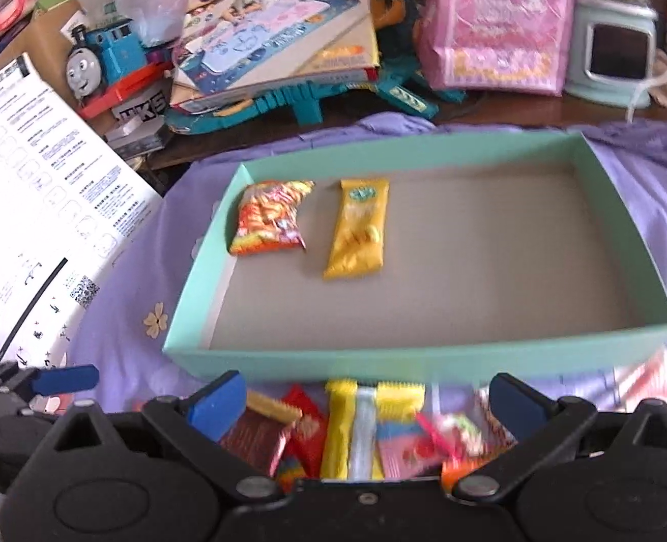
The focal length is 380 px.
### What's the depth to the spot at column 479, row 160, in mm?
368 millimetres.

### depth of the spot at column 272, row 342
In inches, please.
12.5 inches.

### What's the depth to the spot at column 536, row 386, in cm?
23.4 centimetres.

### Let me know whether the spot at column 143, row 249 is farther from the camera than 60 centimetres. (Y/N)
N.

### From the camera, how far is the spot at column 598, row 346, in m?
0.193 metres.

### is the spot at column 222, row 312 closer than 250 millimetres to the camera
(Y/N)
N.

